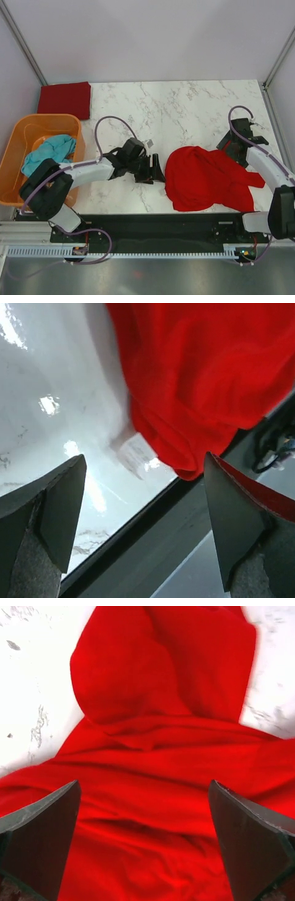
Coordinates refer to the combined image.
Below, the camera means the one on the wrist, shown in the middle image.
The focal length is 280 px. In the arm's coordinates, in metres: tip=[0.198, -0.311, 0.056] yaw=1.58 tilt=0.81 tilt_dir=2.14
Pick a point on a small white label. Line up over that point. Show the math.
Small white label: pixel (136, 453)
Where the gripper would land: (93, 429)
Gap right in the picture: about 0.029 m
Gap up in the picture: about -0.028 m
Picture right, in the arm's axes = (cos(yaw), sin(yaw)) = (cos(1.58), sin(1.58)) = (-0.009, 1.000)
Picture up, in the arm's axes = (-sin(yaw), cos(yaw)) = (-1.000, -0.009)
Move = gap right * picture right + gap up * picture up = 0.029 * (-0.009, 1.000) + (-0.028) * (-1.000, -0.009) = (0.028, 0.029) m
Target = tip + move = (0.198, -0.311) + (0.028, 0.029) = (0.226, -0.282) m
Length of the move = sqrt(0.028^2 + 0.029^2) = 0.040 m
Lined up before the move (within 0.02 m)? 0.040 >= 0.02, so no
